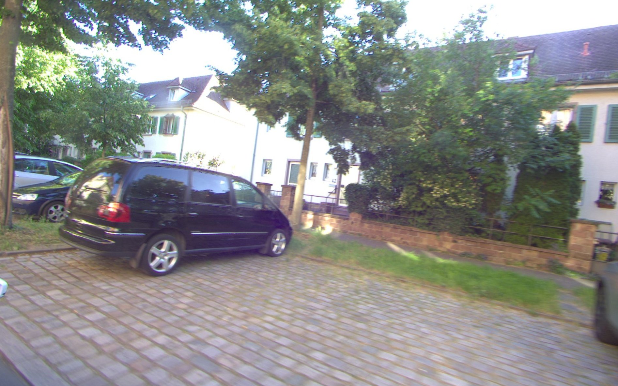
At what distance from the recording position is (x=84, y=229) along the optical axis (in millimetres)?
4541

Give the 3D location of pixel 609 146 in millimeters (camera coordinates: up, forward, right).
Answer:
(1621, 11740, 10917)

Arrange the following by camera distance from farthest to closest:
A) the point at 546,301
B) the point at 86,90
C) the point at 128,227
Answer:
the point at 86,90, the point at 546,301, the point at 128,227

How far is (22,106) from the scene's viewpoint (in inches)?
824

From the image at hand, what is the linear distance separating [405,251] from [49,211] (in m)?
9.64

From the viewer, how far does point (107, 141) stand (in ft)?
51.4

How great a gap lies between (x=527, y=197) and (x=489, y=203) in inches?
77.4

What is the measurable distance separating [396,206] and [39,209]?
1044 centimetres

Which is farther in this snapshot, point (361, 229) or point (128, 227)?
point (361, 229)

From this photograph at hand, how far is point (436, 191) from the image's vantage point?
32.1 feet

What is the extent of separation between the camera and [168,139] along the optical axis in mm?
25386

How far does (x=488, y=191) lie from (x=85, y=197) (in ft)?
36.2

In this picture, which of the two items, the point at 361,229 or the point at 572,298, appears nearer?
the point at 572,298

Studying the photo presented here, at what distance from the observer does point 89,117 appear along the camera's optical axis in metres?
13.9

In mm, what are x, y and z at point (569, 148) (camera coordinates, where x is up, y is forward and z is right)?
(1309, 9930, 8017)

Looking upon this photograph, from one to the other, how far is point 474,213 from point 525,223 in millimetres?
1480

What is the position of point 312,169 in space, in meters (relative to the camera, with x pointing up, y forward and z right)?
(1.27, 18.44, 0.18)

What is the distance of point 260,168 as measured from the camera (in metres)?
20.3

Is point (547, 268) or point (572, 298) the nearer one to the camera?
point (572, 298)

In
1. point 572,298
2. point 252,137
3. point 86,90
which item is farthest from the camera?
point 252,137

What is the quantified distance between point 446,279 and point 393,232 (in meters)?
5.44

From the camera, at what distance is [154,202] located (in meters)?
4.69

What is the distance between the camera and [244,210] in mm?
6176
